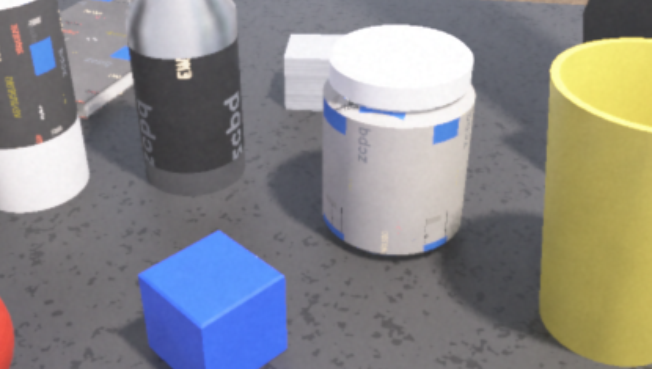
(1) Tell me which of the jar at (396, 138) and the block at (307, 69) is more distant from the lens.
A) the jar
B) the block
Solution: B
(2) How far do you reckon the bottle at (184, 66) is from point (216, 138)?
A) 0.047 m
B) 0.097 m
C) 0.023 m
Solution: A
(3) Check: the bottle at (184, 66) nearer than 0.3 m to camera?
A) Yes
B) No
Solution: B
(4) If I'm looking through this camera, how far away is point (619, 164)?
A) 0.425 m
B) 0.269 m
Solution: B
